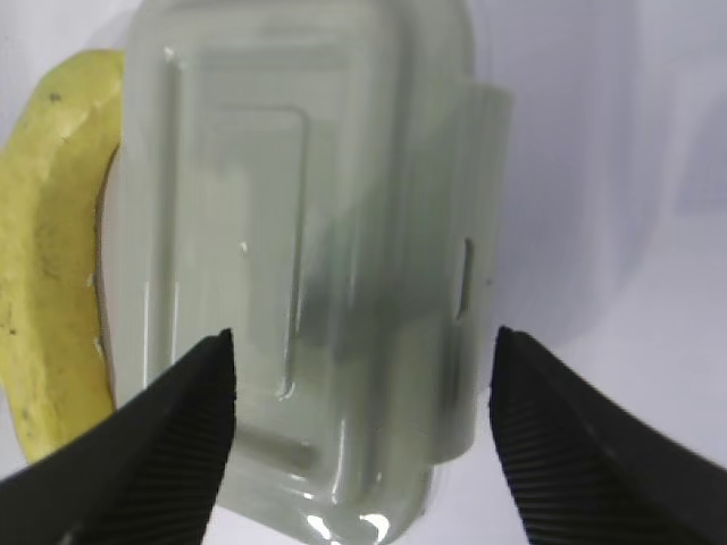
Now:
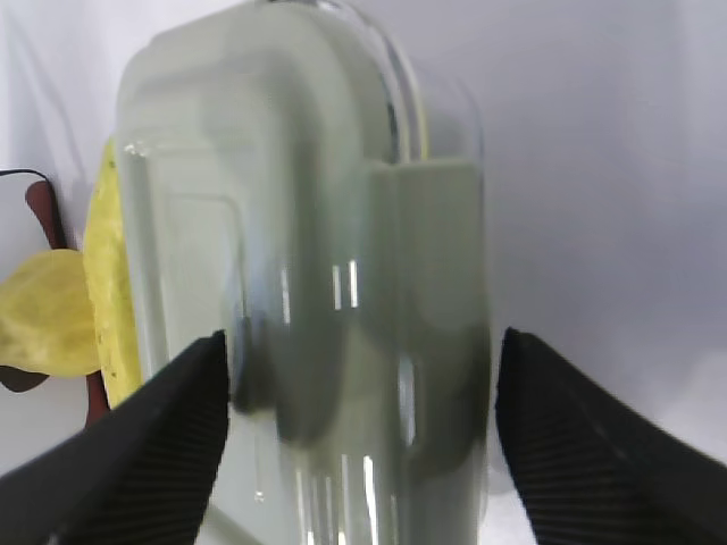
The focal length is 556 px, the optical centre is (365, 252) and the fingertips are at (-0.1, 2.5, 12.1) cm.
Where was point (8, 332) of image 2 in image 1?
out of view
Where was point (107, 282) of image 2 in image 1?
[19, 227]
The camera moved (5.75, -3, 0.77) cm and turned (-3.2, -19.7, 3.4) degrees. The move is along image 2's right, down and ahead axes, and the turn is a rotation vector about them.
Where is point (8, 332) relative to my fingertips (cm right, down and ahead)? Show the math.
Same point in image 1: out of view, so can't triangulate
Depth by eye ≈ 28.1 cm
Right of the camera = (x − centre x) × depth ÷ focal length = (8 − 365) × 28.1 ÷ 556 = -18.0 cm
Down from the camera = (y − centre y) × depth ÷ focal length = (332 − 252) × 28.1 ÷ 556 = 4.0 cm
Offset = (right, down, depth) − fingertips = (-18.0, 4.0, 28.1) − (-0.1, 2.5, 12.1) = (-17.9, 1.5, 16.0) cm
Would the fingertips close on that exact spot? no
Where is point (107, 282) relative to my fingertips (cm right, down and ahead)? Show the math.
Same point in image 1: (19, 227)
Lens distortion: small
Corrected for the turn = (19, 227) rotated by (3.2, 19.7, -3.4) degrees = (243, 214)
Parallax in x = 243 − 107 = 136 px
Pixels from centre = 243 − 365 = -122 px
Depth = (focal length × move right − pixels from centre × move ahead) ÷ parallax = (556 × 5.75 − (-122) × 0.77) ÷ 136 = (3197 − (-93.94)) ÷ 136 = 3290.94 ÷ 136 = 24.2 cm
Right of the camera = (x − centre x) × depth ÷ focal length = (107 − 365) × 24.2 ÷ 556 = -11.2 cm
Down from the camera = (y − centre y) × depth ÷ focal length = (282 − 252) × 24.2 ÷ 556 = 1.3 cm
Offset = (right, down, depth) − fingertips = (-11.2, 1.3, 24.2) − (-0.1, 2.5, 12.1) = (-11.1, -1.2, 12.1) cm
Would the fingertips close on that exact spot? no
